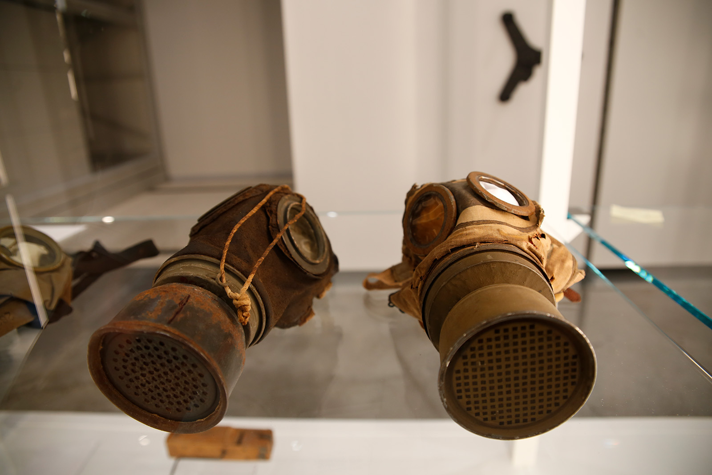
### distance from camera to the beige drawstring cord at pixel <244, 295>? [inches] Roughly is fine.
Roughly 19 inches

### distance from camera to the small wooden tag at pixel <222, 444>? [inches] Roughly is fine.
Roughly 22 inches

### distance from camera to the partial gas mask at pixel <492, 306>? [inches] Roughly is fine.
Roughly 16 inches

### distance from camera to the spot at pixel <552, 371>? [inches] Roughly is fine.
Roughly 17 inches

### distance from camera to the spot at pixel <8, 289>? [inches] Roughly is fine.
Roughly 26 inches

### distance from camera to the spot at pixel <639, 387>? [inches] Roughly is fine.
Roughly 23 inches

